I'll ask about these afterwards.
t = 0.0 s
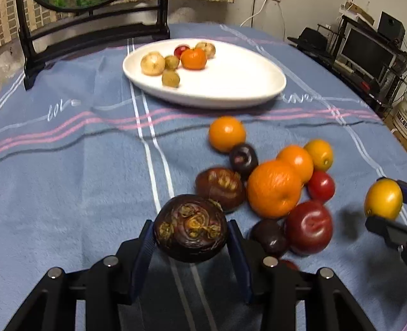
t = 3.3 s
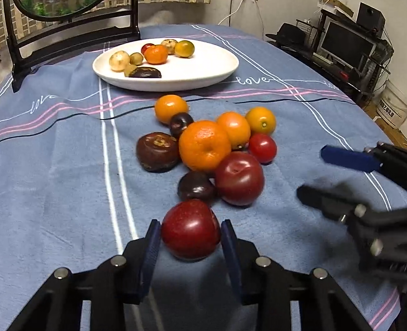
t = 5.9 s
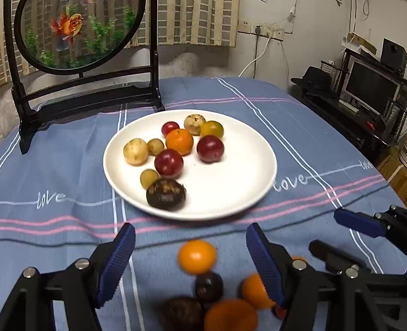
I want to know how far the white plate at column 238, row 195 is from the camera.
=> About 0.255 meters.
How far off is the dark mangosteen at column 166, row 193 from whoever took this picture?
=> About 0.211 meters from the camera.
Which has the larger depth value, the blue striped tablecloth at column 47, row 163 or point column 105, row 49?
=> Point column 105, row 49 is the more distant one.
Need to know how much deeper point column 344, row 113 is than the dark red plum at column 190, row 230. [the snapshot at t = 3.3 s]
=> Around 0.199 meters, I think.
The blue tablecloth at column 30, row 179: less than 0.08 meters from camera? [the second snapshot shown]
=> nope
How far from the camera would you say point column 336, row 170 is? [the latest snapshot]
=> Maybe 0.309 meters.
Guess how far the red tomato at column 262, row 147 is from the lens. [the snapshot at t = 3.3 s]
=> Roughly 0.185 meters from the viewpoint.
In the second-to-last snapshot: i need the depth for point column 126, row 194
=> About 0.154 meters from the camera.
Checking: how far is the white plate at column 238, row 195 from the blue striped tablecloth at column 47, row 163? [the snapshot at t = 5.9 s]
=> That's roughly 0.331 meters.
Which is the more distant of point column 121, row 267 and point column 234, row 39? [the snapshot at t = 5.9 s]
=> Point column 234, row 39 is farther.
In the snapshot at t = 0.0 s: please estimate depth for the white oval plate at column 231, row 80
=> About 0.292 meters from the camera.
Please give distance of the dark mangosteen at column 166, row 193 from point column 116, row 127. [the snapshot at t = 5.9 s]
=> I'd say 0.247 meters.
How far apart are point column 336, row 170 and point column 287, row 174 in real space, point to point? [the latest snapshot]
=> Looks like 0.118 meters.
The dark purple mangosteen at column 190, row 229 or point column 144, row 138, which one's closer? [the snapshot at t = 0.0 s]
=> The dark purple mangosteen at column 190, row 229 is in front.
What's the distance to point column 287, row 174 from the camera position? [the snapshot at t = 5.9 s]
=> Estimated at 0.298 meters.
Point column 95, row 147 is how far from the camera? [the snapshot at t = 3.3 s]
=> It's roughly 0.180 meters from the lens.
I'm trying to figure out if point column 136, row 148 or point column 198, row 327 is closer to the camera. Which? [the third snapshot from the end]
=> It's point column 198, row 327.
